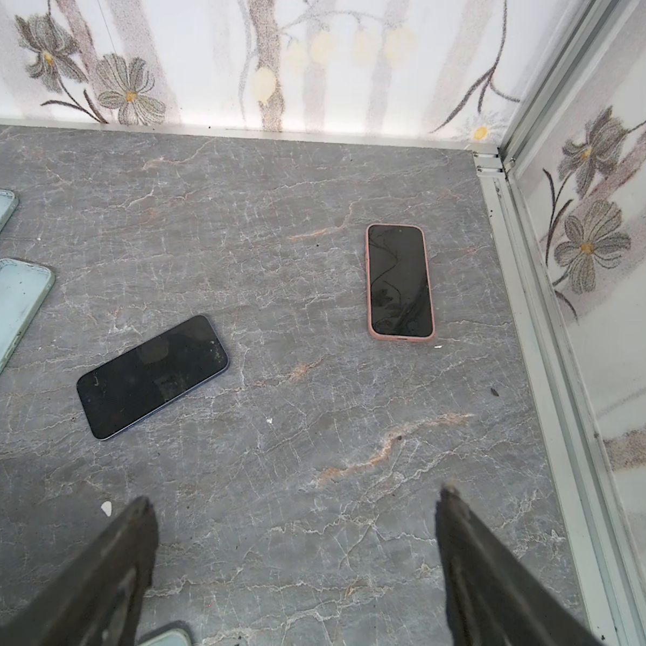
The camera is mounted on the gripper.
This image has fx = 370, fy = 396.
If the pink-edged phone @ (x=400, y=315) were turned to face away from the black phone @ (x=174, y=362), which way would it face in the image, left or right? right
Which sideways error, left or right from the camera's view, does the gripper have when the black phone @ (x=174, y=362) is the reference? right
